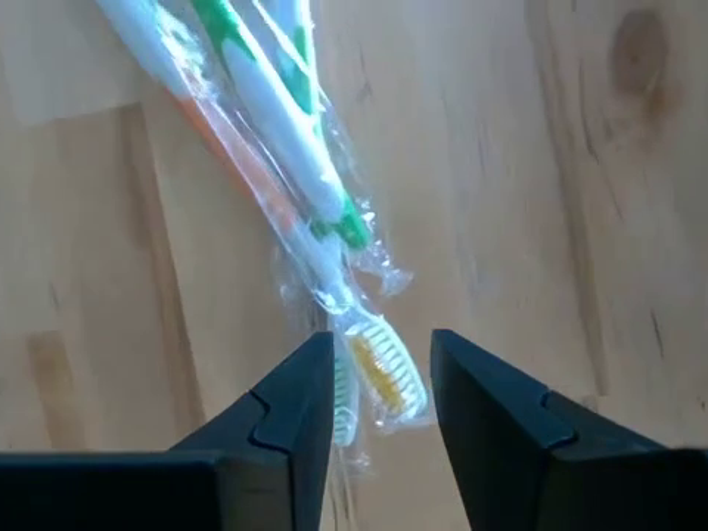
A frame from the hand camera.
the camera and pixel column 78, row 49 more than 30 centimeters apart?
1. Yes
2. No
2

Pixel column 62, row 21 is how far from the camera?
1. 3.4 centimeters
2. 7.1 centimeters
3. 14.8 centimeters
3

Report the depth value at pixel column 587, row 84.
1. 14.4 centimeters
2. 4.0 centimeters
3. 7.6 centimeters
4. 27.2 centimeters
1

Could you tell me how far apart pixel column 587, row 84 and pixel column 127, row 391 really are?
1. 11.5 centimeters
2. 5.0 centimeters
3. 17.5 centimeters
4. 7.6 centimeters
3

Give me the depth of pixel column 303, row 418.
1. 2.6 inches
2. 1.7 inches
1

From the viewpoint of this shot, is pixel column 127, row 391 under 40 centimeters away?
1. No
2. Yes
2

